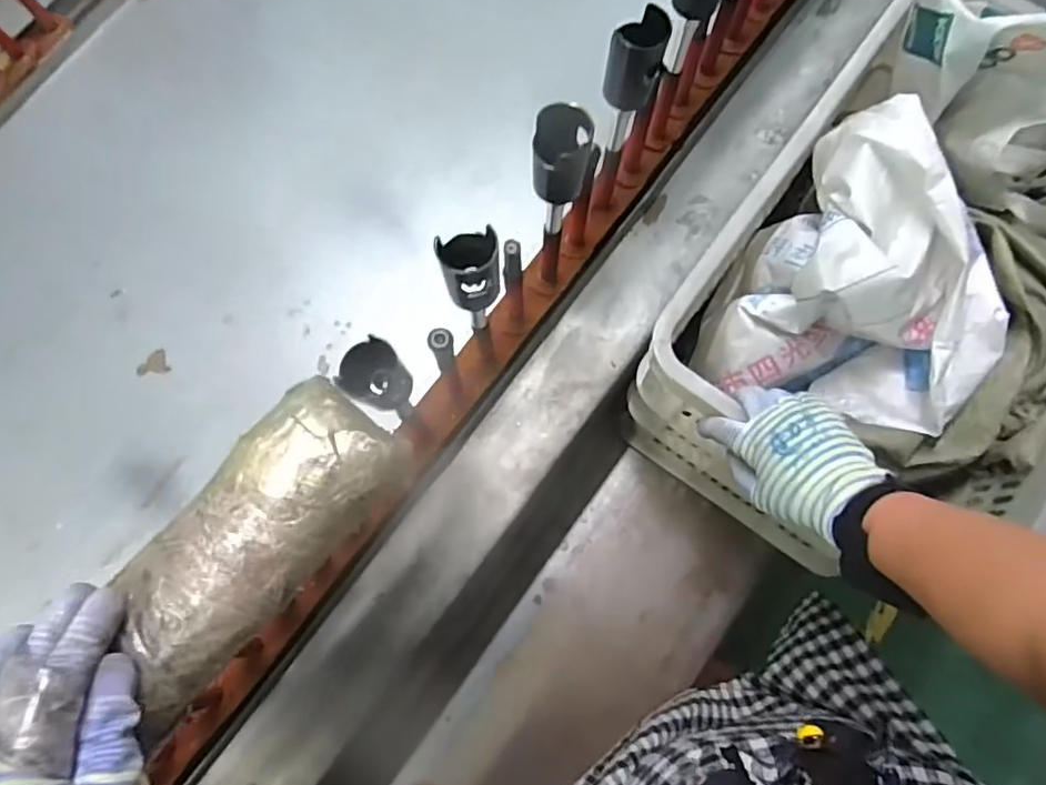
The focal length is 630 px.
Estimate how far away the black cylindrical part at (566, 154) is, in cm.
47.7
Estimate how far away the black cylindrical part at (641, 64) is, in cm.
49.7
